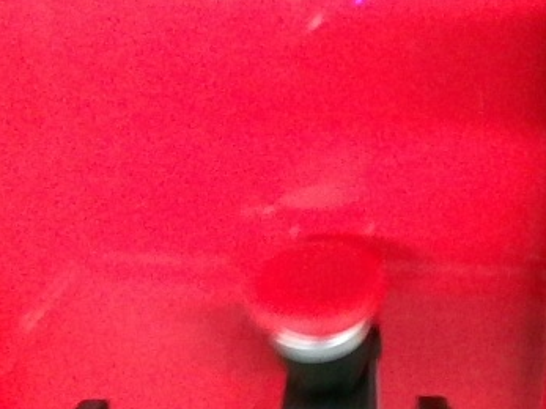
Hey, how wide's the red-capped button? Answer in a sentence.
To grasp the red-capped button, the gripper must open about 3.6 cm.
